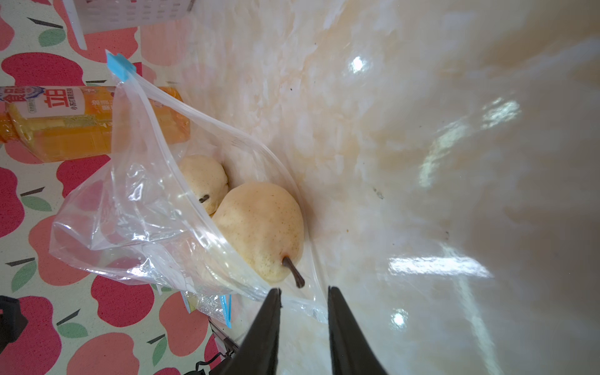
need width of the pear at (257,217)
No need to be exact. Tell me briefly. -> Best guess: 7 centimetres.
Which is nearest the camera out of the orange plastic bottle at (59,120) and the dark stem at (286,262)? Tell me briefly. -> The dark stem.
